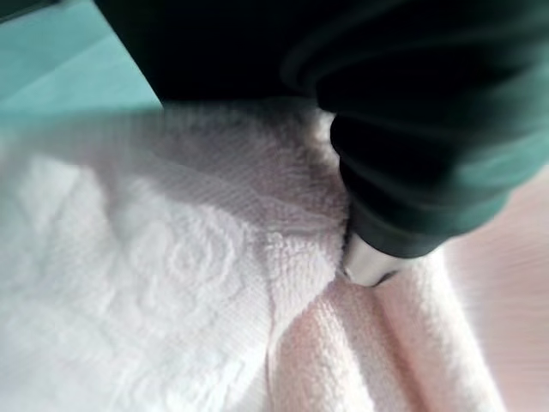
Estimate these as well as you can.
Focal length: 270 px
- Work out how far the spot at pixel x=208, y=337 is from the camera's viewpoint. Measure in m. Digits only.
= 0.115
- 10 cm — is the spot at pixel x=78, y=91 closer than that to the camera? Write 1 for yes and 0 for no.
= 0
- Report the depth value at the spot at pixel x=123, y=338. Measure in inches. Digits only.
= 4.9
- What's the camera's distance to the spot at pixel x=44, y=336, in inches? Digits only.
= 5.0
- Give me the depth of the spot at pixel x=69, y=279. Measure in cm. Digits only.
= 13.3
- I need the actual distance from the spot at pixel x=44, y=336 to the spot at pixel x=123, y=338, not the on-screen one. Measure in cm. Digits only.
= 4.1
